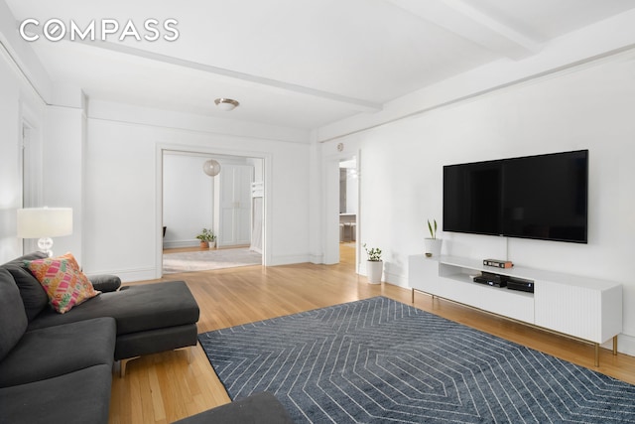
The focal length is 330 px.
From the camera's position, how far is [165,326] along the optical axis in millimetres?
2469

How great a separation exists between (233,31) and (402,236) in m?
3.35

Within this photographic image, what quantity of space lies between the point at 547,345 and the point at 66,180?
5.55m

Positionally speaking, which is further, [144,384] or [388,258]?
[388,258]

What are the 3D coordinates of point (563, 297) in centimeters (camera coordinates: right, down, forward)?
(199, 69, 265)

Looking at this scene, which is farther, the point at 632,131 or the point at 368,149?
the point at 368,149

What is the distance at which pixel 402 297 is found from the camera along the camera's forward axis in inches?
167

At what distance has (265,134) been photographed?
6.19 meters

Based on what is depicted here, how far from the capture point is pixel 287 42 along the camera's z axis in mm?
3094

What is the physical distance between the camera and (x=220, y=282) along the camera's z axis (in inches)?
197

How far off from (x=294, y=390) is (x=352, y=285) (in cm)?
283

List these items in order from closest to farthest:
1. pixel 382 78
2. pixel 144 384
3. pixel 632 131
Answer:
1. pixel 144 384
2. pixel 632 131
3. pixel 382 78

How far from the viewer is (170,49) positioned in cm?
319

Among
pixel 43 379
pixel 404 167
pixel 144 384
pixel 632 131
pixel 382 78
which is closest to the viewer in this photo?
pixel 43 379

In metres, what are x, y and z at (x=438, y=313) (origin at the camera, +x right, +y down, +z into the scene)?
(1.33, 1.12, 3.62)

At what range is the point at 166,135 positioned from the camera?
5.32 m

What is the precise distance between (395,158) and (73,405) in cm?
445

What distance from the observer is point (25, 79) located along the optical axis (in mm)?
3170

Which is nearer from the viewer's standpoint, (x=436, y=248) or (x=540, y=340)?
(x=540, y=340)

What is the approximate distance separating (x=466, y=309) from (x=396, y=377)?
73.7 inches

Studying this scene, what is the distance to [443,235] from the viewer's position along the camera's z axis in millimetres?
4180

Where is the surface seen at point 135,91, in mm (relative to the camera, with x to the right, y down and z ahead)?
(-2455, -1619, 4418)

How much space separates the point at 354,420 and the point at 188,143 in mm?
4926
